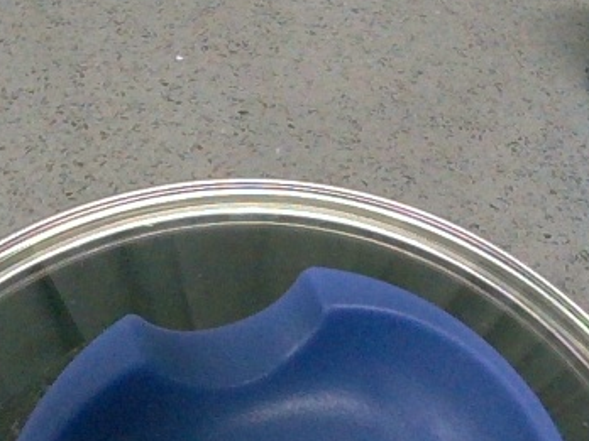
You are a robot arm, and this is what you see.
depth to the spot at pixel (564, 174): 0.30 m.
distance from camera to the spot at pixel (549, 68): 0.34 m.
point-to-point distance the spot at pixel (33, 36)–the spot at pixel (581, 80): 0.27 m.
